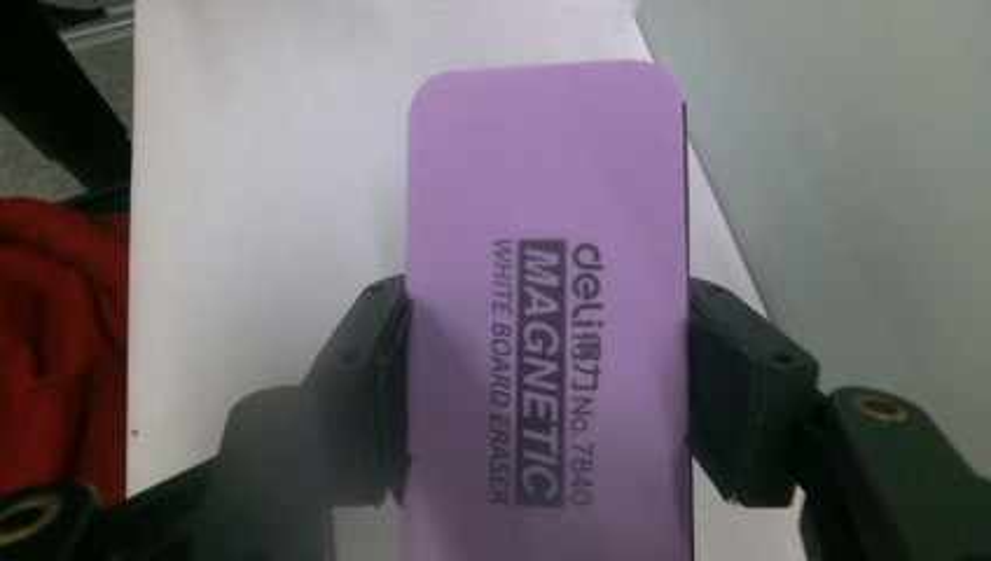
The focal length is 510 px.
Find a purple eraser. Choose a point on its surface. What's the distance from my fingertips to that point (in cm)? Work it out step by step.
Where the fingertips would meet: pixel (534, 309), depth ~ 11.2 cm
Purple eraser: pixel (548, 262), depth ~ 7.9 cm
Ahead = object depth - fingertip depth = 7.9 - 11.2 = -3.3 cm
Right of the fingertips ~ -0.1 cm
Down from the fingertips ~ -0.9 cm
Total distance = sqrt(ahead**2 + right**2 + down**2) = sqrt((-3.3)**2 + (-0.1)**2 + (-0.9)**2) = 3.4 cm
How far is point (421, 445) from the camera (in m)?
0.080
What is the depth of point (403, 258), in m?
0.162
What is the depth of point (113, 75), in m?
1.023
